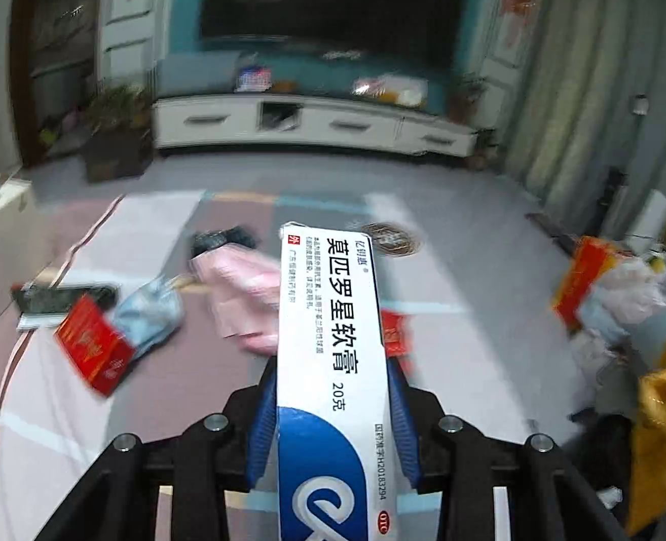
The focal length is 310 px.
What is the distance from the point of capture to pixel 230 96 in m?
1.460

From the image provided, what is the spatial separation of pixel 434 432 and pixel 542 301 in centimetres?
133.5

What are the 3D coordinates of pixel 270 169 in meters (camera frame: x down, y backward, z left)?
(-0.547, -1.597, 0.335)

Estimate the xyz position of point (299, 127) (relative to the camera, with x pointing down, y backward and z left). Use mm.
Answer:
(-839, -1681, 192)

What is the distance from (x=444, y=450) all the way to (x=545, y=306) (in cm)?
132.1

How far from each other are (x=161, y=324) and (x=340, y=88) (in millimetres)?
2016

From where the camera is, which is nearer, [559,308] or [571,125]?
[559,308]

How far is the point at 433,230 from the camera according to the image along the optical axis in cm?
135.1

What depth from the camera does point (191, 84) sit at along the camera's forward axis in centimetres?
142.8

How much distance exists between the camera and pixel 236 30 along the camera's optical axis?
4.592 feet

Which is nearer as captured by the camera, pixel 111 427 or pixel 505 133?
pixel 111 427

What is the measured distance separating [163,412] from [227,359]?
76 mm

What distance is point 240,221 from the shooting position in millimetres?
423

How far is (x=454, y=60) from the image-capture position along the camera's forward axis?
1.755 metres

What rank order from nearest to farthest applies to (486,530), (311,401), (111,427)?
(486,530), (311,401), (111,427)

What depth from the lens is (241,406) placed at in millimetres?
83

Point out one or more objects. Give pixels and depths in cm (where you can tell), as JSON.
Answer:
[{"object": "dark remote", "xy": [61, 299]}, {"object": "white TV cabinet", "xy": [315, 122], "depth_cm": 168.2}, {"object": "red packet", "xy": [94, 350], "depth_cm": 20.1}, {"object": "striped table cloth", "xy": [41, 408]}, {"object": "pink bag", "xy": [244, 297], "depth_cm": 25.1}, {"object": "pale blue wrapper", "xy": [152, 317], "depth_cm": 23.3}]

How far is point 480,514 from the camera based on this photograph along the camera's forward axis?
4.3 cm
